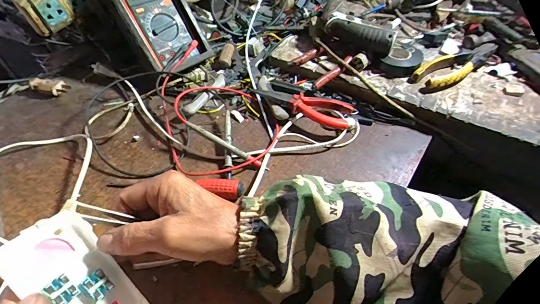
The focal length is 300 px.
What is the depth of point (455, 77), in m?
0.483
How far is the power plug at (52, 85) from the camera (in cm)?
50.7
